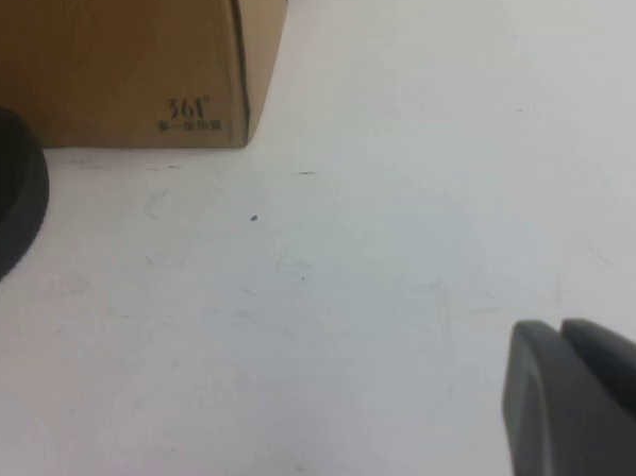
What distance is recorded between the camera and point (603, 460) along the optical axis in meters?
0.072

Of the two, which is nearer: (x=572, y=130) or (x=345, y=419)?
(x=345, y=419)

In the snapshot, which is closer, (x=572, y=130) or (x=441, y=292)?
(x=441, y=292)

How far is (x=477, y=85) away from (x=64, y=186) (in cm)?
27.0

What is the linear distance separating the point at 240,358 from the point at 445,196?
0.484ft

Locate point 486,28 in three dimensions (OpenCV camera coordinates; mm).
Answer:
(129, -161, 498)

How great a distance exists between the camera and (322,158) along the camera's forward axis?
1.242 feet

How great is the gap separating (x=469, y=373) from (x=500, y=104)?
0.704 ft

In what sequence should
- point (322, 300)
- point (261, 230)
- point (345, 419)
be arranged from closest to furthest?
point (345, 419), point (322, 300), point (261, 230)

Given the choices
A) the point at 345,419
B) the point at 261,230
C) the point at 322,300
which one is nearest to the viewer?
the point at 345,419

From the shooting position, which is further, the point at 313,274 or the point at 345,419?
the point at 313,274

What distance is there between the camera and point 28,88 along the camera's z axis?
36.5 cm

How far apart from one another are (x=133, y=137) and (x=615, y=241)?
0.272 metres

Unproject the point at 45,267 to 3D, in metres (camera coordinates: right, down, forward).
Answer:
(-0.136, 0.015, 0.318)

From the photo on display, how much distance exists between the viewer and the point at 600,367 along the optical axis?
3.85 inches

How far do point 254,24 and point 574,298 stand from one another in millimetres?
231

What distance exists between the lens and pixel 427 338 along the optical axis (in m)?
0.278

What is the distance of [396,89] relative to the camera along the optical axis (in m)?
0.434

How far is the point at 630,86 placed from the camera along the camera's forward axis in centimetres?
42.7

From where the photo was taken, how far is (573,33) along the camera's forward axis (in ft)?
1.598

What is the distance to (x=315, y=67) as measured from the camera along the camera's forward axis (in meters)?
0.461

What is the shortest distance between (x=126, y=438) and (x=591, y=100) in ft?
1.126

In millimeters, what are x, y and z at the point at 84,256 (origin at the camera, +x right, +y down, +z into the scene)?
(-118, 9, 323)
